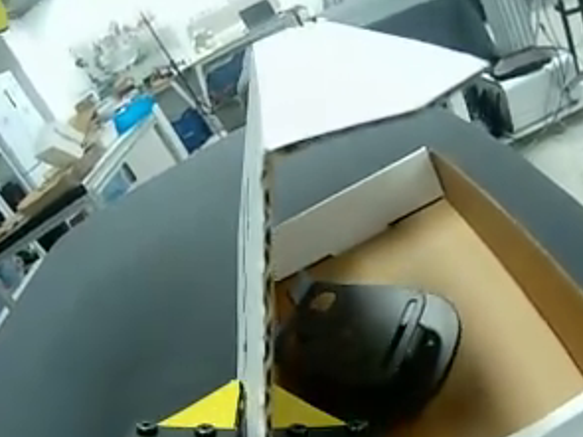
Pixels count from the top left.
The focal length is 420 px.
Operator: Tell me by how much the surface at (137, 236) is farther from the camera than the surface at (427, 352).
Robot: Estimated 14.0 inches.
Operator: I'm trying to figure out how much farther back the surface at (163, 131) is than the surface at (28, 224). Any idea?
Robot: The surface at (163, 131) sits 36.6 inches further back.
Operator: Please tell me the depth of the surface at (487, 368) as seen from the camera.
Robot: Maybe 6.9 inches.
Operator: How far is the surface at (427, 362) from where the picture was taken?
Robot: Somewhere near 7.4 inches.
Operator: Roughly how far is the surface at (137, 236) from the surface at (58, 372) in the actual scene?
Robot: roughly 9.4 inches
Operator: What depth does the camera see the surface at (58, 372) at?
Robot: Looks like 13.6 inches.
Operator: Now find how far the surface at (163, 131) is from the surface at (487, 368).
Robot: About 90.8 inches.
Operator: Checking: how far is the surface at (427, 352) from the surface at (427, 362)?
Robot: They're about 0.2 inches apart.
